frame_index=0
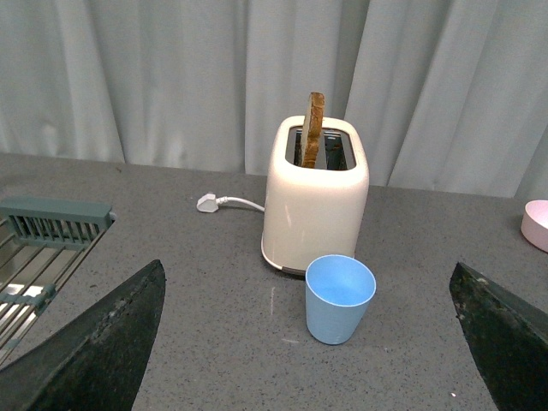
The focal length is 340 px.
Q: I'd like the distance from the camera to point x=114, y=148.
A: Looks like 29.7 inches.
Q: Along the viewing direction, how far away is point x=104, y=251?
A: About 20.8 inches.
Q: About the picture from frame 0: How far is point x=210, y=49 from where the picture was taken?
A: Its depth is about 24.4 inches.
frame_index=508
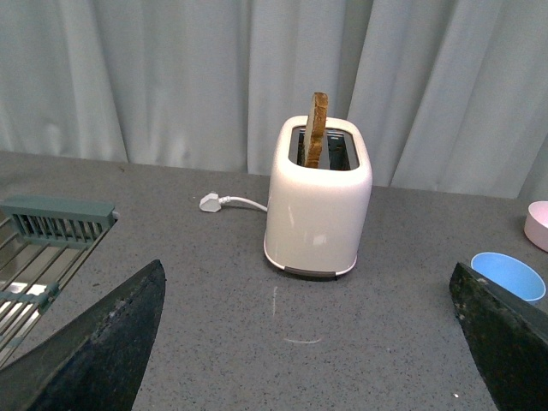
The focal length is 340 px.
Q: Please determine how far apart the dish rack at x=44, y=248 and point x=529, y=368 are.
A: I get 26.7 inches.
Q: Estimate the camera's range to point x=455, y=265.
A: The camera is 21.2 inches from point x=455, y=265.
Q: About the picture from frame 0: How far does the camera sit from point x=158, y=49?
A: Around 25.0 inches.
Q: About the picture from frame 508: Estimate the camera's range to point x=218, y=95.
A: Around 26.5 inches.
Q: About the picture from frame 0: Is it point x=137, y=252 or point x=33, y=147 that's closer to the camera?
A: Point x=137, y=252, it seems.
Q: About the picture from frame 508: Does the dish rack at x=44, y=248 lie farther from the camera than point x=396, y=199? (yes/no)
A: no
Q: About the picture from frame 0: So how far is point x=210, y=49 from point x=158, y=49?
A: It's about 4.0 inches.
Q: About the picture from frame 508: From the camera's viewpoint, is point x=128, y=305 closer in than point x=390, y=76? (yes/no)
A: yes
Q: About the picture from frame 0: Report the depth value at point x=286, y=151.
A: I'd say 18.4 inches.
